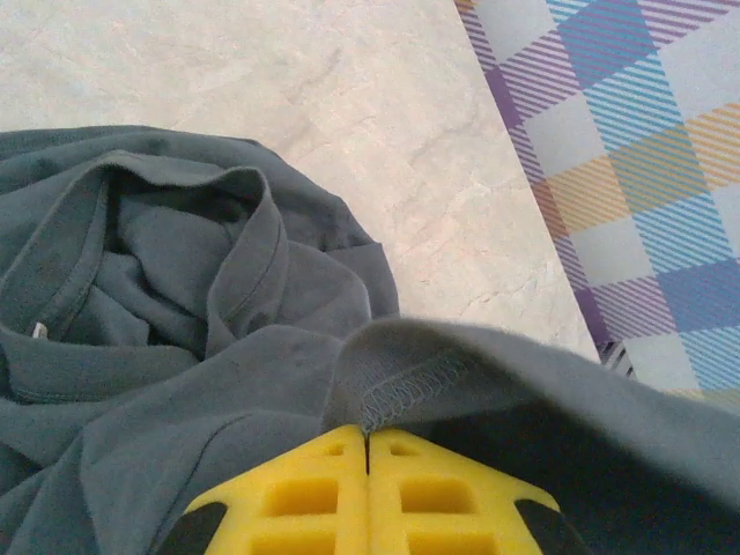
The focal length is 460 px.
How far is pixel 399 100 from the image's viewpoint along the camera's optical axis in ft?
1.514

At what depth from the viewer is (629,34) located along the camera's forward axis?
20.66 inches

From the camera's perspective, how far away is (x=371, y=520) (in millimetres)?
59

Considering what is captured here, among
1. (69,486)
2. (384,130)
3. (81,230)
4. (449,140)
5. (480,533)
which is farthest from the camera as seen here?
(449,140)

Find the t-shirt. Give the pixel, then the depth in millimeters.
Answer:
[174,335], 223 millimeters

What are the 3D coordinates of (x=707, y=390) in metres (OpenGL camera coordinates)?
(0.467, -0.151, -0.611)

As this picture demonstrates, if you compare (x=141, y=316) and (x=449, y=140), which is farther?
(x=449, y=140)

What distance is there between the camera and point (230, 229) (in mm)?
251

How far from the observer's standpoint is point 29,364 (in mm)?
182

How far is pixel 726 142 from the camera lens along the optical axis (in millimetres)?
502

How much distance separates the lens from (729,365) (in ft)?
1.908

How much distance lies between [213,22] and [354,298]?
9.50 inches

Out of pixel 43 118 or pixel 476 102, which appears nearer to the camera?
pixel 43 118

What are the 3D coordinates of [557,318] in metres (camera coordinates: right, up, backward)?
(0.243, -0.049, -0.567)

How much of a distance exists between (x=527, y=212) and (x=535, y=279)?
88mm

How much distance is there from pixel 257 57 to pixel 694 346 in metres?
0.638

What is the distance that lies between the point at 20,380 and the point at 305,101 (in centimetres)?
29.3

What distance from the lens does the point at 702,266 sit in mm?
561
